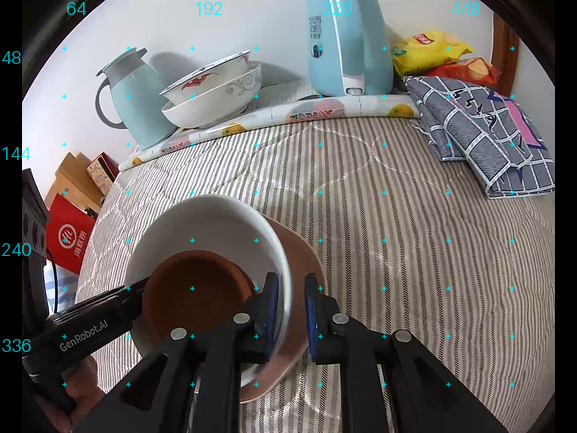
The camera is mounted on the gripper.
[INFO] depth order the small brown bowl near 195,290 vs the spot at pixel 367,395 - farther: The small brown bowl near 195,290
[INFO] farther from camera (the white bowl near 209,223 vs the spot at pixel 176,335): The white bowl near 209,223
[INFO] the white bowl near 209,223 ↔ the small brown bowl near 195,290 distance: 49 mm
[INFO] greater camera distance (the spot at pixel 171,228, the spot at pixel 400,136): The spot at pixel 400,136
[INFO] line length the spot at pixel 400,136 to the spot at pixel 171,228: 272 mm
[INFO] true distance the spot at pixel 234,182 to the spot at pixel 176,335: 199 mm
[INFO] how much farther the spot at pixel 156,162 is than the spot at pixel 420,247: 164 mm
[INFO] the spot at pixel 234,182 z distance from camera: 235 mm
